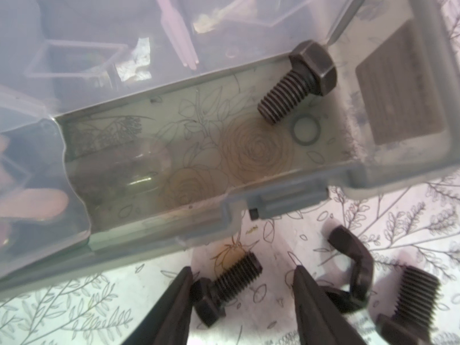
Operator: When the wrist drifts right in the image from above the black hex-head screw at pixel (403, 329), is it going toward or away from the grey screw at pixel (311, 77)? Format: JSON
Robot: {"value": "away from"}
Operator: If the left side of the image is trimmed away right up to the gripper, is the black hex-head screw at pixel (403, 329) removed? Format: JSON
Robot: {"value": "no"}
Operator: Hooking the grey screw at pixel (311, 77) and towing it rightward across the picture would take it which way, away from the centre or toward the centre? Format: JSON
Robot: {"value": "away from the centre"}
